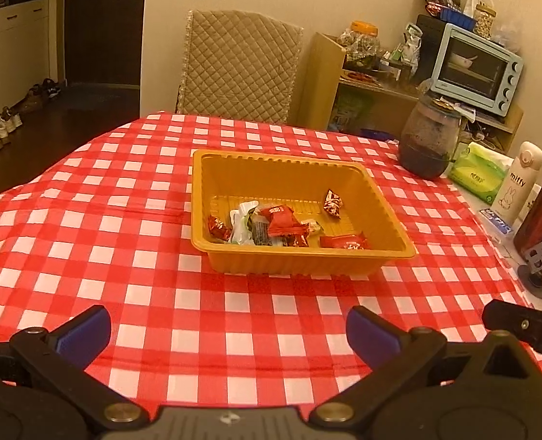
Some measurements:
pixel (160,122) depth beyond pixel (279,241) (centimeters): 27.6
pixel (50,71) depth beyond pixel (477,310) (centimeters): 216.3
pixel (430,104) depth beyond pixel (470,287) (centimeters): 20.1
pixel (486,227) depth estimate (centimeters): 62.7
spatial distance pixel (477,310) to pixel (279,241) (centimeters): 31.3
